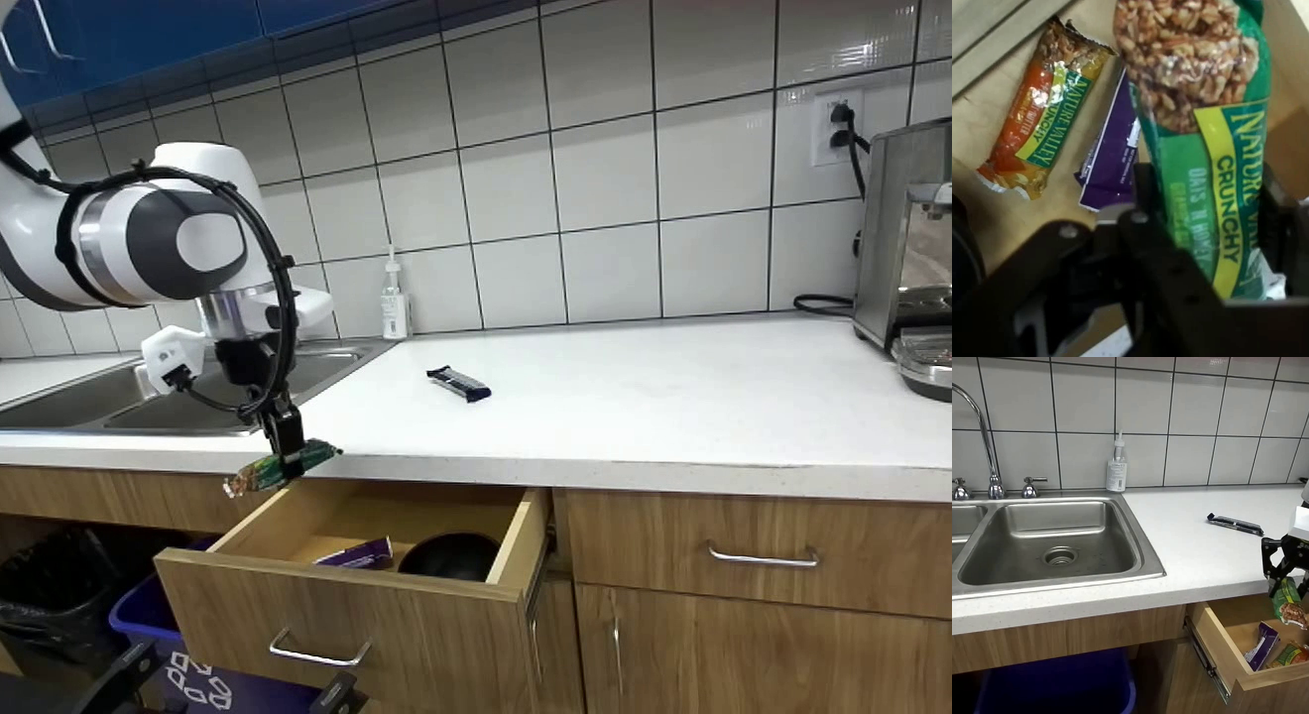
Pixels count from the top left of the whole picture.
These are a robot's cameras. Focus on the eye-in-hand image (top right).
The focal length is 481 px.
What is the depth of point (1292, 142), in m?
0.356
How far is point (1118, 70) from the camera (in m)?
0.323
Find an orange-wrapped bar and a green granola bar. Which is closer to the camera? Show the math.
Orange-wrapped bar: at (1046, 115), depth ≈ 30.3 cm
Green granola bar: at (1204, 134), depth ≈ 13.3 cm
Compare the depths: 13.3 < 30.3
Closer to the camera: green granola bar
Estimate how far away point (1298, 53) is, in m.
0.271
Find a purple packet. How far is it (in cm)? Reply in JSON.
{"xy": [1115, 153], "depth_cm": 31.1}
